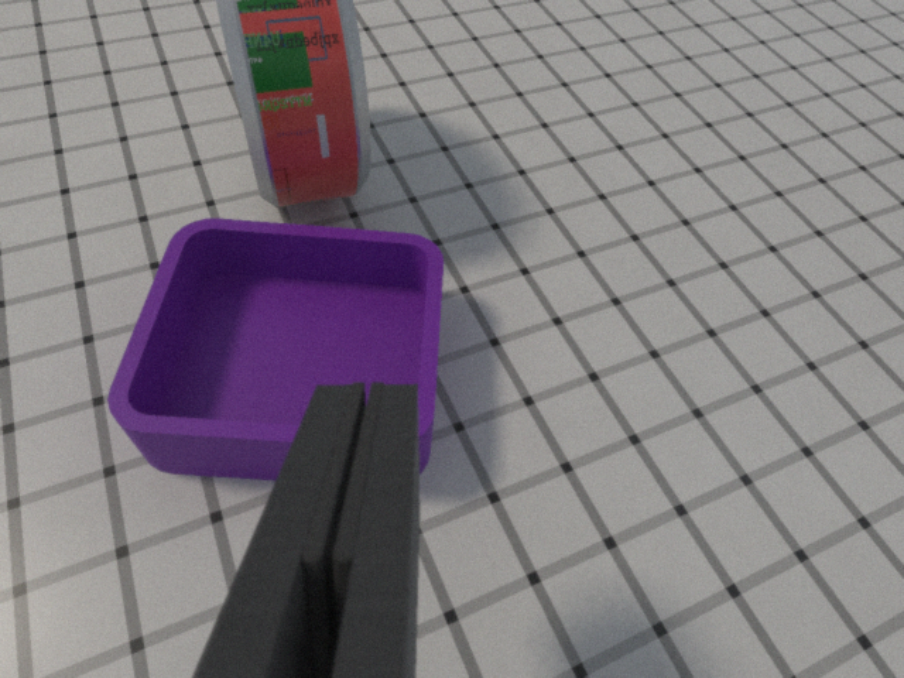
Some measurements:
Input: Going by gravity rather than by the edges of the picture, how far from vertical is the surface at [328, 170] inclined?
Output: 12°
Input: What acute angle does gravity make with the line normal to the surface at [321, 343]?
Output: 0°
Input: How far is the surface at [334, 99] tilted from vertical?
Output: 18°
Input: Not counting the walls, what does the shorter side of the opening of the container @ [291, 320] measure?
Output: 6 centimeters
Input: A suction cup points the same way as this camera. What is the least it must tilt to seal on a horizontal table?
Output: 35°
